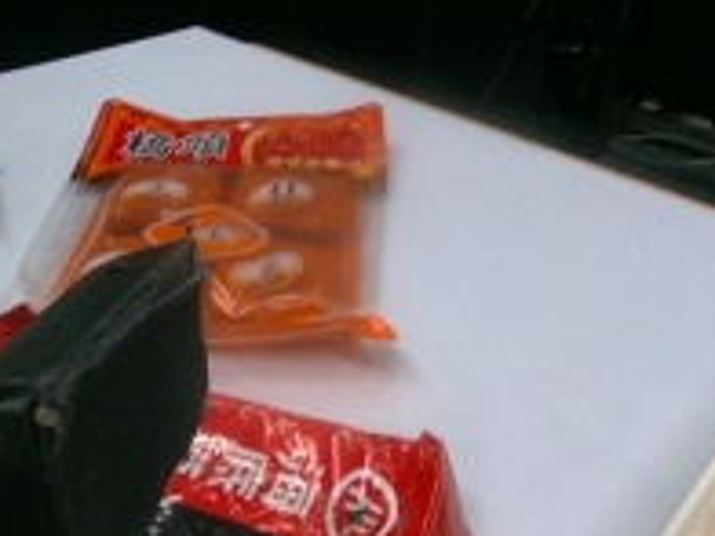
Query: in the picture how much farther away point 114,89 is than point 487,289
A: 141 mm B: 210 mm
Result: B
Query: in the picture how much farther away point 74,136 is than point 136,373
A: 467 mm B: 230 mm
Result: A
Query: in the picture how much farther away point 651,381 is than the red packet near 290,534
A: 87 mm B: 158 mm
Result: A
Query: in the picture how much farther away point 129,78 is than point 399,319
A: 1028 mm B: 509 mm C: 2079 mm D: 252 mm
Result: D
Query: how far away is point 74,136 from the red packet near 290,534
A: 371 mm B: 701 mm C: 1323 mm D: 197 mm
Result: A
